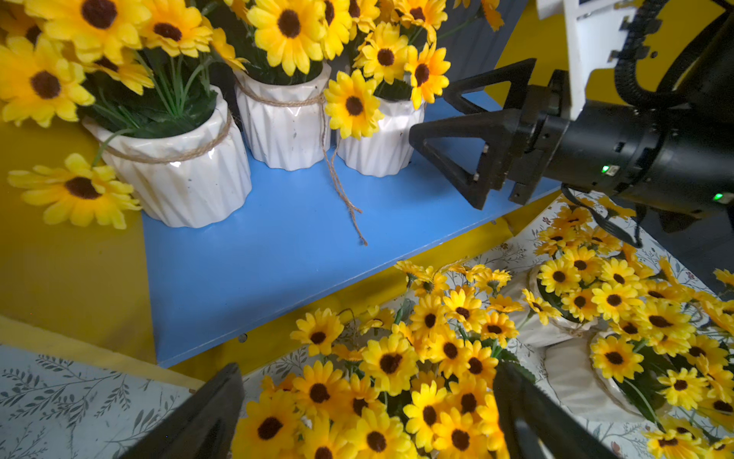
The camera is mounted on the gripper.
Question: Tell me if the spot at column 119, row 52 is nearer to the camera than 7 centimetres. Reply YES or NO.
Answer: NO

Question: What's the range from the camera to the spot at column 162, row 138? Roughly is fine. Answer in a sentence.
Answer: The spot at column 162, row 138 is at a depth of 16 centimetres.

Question: Which one is more distant from the lens: the spot at column 172, row 171 or the spot at column 497, row 362? Answer in a sentence.
Answer: Seen from the camera, of the spot at column 172, row 171 and the spot at column 497, row 362 the further one is the spot at column 497, row 362.

Question: For this image, is the spot at column 204, row 134 less than 40 centimetres away from the camera? Reply YES or NO.
Answer: YES

